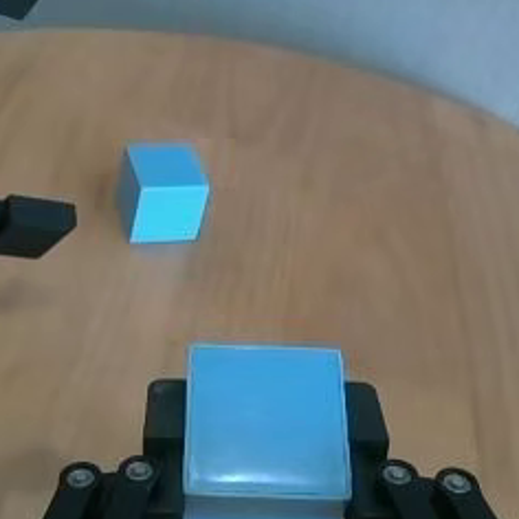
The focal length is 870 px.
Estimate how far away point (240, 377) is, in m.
0.15
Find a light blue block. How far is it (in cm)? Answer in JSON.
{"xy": [267, 471], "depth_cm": 14.2}
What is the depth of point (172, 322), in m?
0.34
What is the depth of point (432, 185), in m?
0.45
